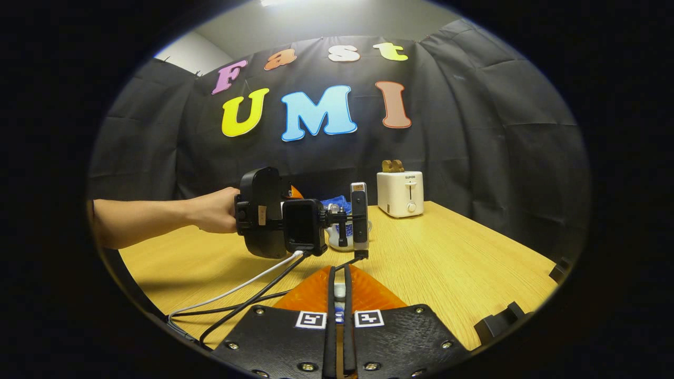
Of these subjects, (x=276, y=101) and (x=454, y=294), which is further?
(x=276, y=101)

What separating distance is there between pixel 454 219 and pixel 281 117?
85.9cm

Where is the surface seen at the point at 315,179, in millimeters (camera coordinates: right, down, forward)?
(-98, -74, 747)

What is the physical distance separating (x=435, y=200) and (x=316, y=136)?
0.66 metres

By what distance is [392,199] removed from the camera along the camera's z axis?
522 mm

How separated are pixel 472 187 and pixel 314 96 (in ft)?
2.92

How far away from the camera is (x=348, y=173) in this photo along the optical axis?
2.407 ft

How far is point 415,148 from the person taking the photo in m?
0.70

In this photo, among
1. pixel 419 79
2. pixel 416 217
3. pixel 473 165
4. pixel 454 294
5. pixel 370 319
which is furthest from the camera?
pixel 419 79

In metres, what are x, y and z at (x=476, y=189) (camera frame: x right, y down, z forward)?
(0.622, -0.023, 0.561)

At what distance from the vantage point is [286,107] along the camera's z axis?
27.38 inches

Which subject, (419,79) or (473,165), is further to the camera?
(419,79)

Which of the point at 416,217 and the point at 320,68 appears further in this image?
the point at 320,68

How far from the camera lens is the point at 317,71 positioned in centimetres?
67.3

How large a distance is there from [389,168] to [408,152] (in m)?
0.22

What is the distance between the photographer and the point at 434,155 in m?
0.69

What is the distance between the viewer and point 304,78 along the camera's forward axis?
680 mm

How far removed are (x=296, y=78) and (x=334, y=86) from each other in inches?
9.09

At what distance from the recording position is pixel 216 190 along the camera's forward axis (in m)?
0.73

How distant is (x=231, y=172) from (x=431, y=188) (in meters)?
1.00

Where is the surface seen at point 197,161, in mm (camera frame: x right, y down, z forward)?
(-804, -209, 702)

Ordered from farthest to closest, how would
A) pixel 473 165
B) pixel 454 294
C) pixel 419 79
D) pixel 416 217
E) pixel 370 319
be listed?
pixel 419 79 > pixel 473 165 > pixel 416 217 > pixel 454 294 > pixel 370 319

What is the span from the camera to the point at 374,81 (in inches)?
26.07
